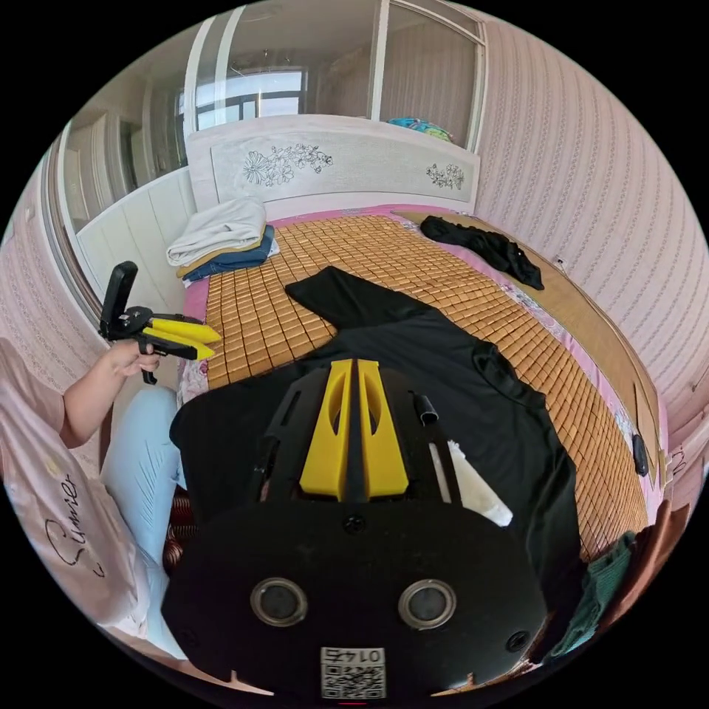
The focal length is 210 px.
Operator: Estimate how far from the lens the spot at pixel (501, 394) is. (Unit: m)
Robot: 0.414 m
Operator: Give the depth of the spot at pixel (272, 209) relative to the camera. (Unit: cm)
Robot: 96.6 cm
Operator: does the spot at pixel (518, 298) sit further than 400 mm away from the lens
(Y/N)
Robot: Y
